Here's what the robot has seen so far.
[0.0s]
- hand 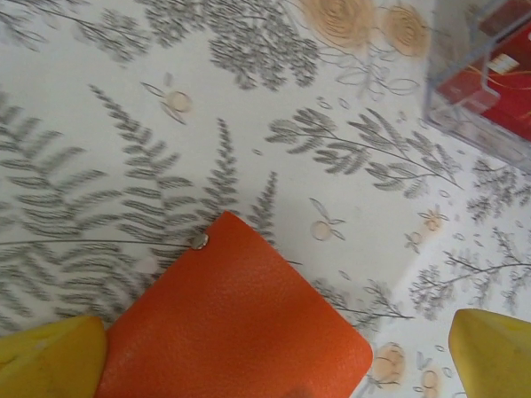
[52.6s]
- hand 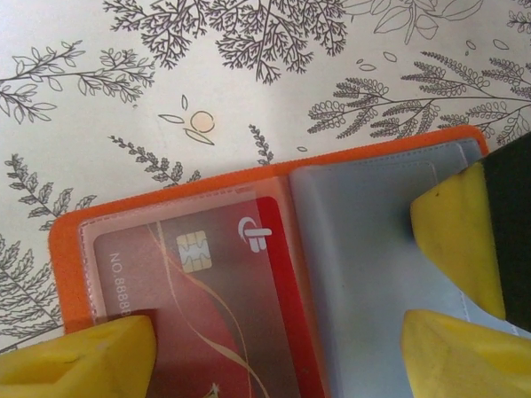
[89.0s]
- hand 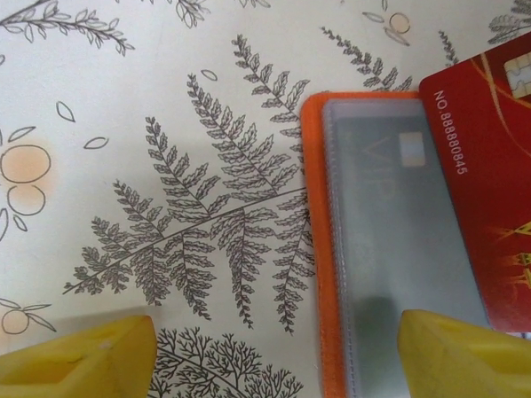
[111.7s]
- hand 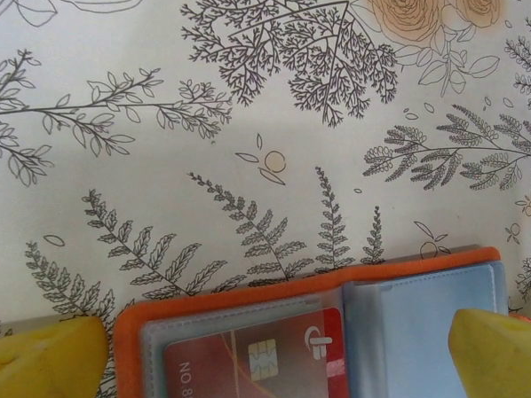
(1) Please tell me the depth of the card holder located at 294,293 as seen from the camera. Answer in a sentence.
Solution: From the lens, the card holder located at 294,293 is about 0.110 m away.
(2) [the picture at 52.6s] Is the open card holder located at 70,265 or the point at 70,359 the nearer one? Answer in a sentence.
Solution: Of the open card holder located at 70,265 and the point at 70,359, nearest the camera position is the point at 70,359.
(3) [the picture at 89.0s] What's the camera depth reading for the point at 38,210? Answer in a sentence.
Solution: The point at 38,210 is at a depth of 0.097 m.
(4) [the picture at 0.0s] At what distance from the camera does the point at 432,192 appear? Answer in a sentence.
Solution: The photo places the point at 432,192 at a depth of 0.169 m.
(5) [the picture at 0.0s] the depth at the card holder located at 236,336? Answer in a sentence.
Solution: From where the picture was taken, the card holder located at 236,336 is about 0.104 m away.
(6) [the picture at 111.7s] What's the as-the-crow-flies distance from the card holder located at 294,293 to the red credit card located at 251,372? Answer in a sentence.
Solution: The card holder located at 294,293 and the red credit card located at 251,372 sit about 0.027 m from each other.
